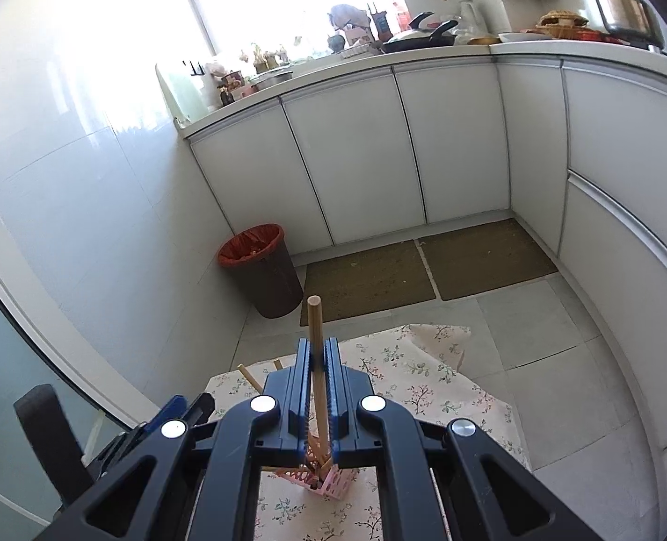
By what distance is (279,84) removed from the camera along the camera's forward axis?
825mm

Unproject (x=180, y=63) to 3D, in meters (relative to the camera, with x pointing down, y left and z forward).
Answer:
(-0.934, 0.662, 0.901)

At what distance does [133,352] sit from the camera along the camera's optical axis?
0.562 m

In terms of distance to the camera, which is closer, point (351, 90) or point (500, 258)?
point (351, 90)

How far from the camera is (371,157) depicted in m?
0.995

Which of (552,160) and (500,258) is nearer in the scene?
(552,160)

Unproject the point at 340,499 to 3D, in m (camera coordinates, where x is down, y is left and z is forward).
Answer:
(0.337, -0.016, 0.326)

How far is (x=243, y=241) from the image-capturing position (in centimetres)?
111.7

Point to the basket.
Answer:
[333, 480]

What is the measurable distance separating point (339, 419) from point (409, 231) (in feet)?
3.959

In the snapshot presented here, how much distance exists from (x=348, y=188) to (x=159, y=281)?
29.34 inches

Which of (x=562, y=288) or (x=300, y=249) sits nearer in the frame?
(x=562, y=288)

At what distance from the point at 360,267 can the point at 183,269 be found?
0.700m

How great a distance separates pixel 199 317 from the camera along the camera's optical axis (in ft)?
2.837

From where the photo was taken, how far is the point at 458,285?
96.0cm

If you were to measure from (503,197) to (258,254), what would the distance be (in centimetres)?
102.4

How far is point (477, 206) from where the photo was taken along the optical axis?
109.9 cm

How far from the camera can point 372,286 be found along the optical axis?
43.12 inches
